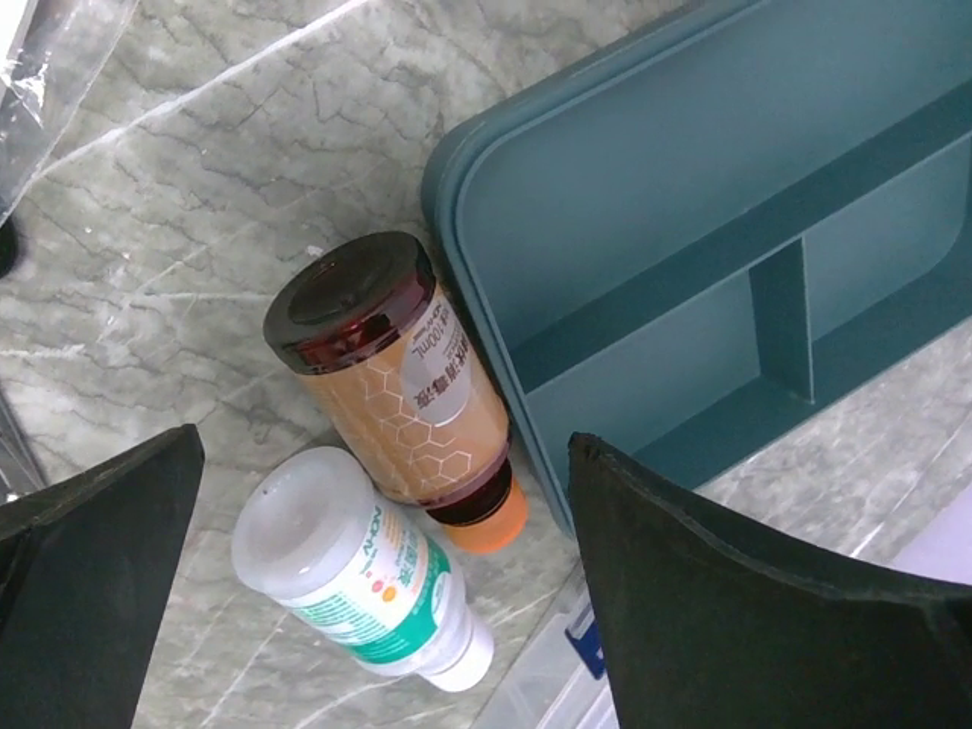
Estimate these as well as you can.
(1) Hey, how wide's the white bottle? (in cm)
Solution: roughly 4.1 centimeters
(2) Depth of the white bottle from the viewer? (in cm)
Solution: roughly 17.3 centimeters
